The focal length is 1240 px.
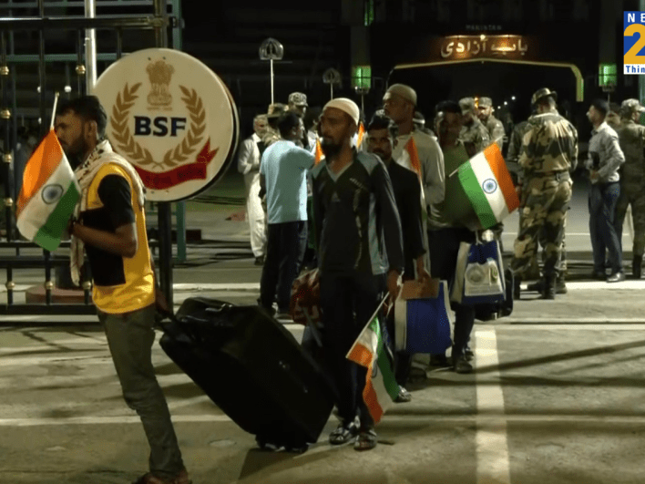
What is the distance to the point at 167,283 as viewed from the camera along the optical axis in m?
9.69

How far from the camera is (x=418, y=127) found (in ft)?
28.3

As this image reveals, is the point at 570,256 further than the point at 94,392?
Yes

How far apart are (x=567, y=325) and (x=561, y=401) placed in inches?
107

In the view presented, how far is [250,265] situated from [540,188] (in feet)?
14.6

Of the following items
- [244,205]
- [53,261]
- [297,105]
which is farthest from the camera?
[244,205]

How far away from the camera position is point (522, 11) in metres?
42.0

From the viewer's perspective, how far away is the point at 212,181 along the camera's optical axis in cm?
846

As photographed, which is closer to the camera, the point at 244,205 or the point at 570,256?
the point at 570,256

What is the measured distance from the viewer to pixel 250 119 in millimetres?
40101

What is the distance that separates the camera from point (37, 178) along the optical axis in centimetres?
562

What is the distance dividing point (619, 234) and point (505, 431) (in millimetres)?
6811

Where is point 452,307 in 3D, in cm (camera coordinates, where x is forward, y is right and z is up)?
(849, 89, -45)

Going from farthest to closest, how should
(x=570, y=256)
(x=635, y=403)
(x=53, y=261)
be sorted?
(x=570, y=256) → (x=53, y=261) → (x=635, y=403)

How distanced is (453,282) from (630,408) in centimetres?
156

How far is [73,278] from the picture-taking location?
236 inches

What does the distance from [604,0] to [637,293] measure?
103ft

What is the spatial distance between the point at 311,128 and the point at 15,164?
3.76 meters

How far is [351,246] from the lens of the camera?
656cm

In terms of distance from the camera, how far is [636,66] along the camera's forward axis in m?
14.5

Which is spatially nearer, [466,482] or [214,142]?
[466,482]

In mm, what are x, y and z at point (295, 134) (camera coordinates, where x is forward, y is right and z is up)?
(10524, -229, 916)

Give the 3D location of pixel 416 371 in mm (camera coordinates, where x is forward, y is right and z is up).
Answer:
(8264, 631, -866)
